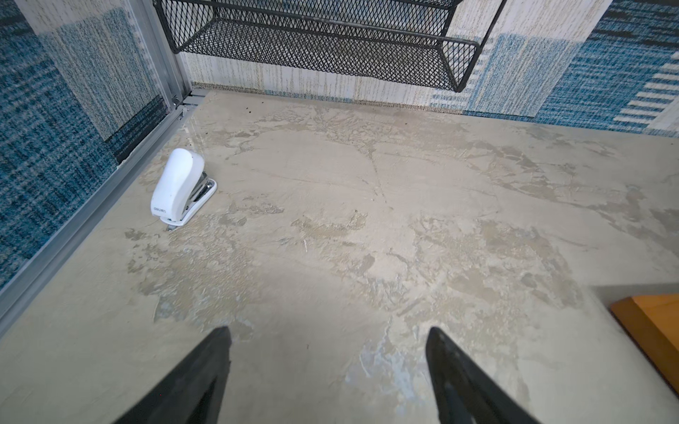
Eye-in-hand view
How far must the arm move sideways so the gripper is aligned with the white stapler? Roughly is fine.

left by 12 centimetres

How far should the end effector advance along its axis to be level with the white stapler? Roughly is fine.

13 centimetres

